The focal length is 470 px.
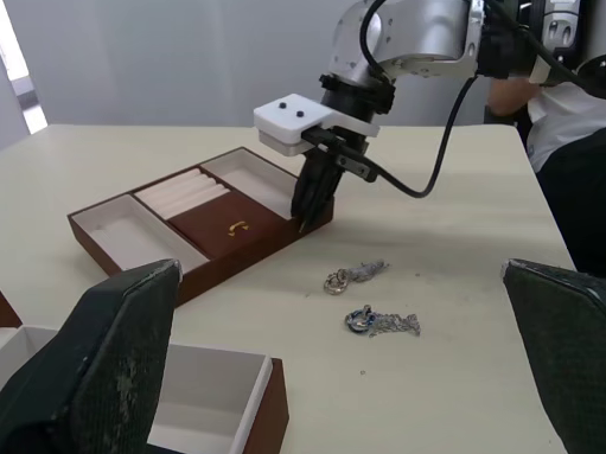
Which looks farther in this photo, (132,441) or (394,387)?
(394,387)

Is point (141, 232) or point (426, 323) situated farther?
point (141, 232)

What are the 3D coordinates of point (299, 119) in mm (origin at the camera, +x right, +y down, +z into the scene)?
(-3, -83, 363)

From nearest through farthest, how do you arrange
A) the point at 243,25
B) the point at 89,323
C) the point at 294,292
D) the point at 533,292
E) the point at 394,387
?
the point at 89,323 → the point at 533,292 → the point at 394,387 → the point at 294,292 → the point at 243,25

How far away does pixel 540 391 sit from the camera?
3.42 inches

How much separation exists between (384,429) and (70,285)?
30.6 cm

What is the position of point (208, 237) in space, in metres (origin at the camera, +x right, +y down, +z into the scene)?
(-0.084, 0.010, 0.420)

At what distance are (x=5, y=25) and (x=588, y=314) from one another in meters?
1.200

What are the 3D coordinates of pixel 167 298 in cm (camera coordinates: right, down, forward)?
(-2.6, 1.4, 9.0)

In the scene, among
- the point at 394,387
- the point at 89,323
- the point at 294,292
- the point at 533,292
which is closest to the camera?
the point at 89,323

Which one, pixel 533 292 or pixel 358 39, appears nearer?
pixel 533 292

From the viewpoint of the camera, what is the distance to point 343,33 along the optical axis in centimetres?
38.7

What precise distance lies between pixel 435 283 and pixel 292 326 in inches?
4.87

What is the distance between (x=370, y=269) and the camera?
39.6cm

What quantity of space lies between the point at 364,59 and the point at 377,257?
16.9cm

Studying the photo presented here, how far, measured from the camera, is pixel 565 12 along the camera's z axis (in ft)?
0.993

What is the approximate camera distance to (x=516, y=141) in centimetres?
64.7

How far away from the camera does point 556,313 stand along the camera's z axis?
0.081 metres

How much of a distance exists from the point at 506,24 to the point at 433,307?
0.683 feet

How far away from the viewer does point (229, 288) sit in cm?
39.8

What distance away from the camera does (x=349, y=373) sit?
313 millimetres

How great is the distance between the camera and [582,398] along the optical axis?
0.073m

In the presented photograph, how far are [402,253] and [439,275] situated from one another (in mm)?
43
